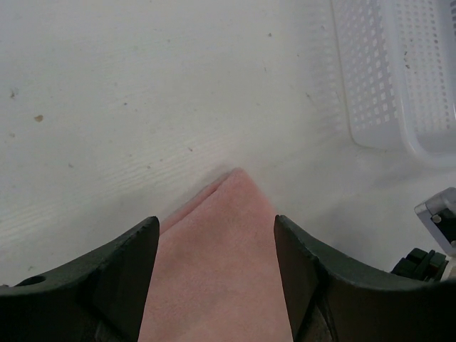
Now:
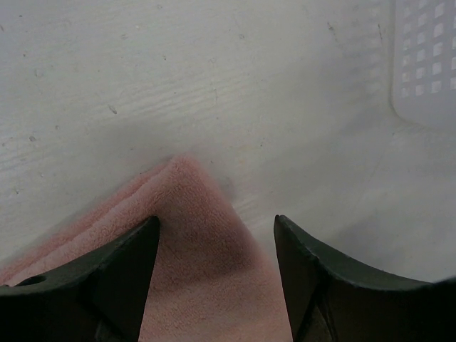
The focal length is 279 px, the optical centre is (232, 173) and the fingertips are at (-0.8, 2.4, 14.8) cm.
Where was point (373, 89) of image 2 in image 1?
[338, 129]
